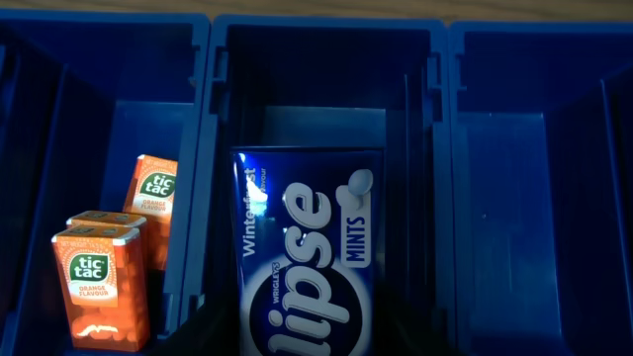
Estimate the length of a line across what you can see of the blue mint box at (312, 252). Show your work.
Actual size ~ 3.1 cm
Opposite edges: (235, 252), (374, 252)
Size in pixels = 374 - 235 = 139 px
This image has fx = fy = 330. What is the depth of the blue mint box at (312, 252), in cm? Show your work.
Distance = focal length * actual size / size in pixels = 330 * 3.1 / 139 = 7.4 cm
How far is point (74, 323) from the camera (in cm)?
15.7
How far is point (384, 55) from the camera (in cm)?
14.9
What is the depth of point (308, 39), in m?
0.140
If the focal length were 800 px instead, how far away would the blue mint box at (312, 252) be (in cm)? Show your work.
Distance = focal length * actual size / size in pixels = 800 * 3.1 / 139 = 17.8 cm
